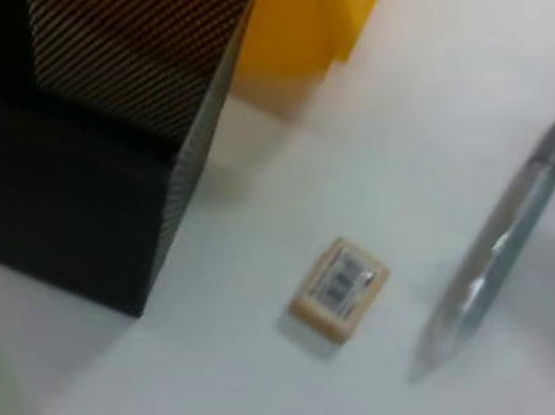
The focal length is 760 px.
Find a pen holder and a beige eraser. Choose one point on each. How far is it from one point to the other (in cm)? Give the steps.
Pen holder: pixel (60, 59), depth ≈ 26.8 cm
Beige eraser: pixel (348, 277), depth ≈ 26.9 cm
Offset in the image plane ≈ 12.8 cm
Depth offset = 26.9 − 26.8 = 0.1 cm
Total distance = √(offset in the image plane² + depth offset²) = √(12.8² + 0.1²) = 12.8 cm
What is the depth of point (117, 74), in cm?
26.5
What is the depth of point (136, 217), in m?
0.197
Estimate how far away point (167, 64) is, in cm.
25.1
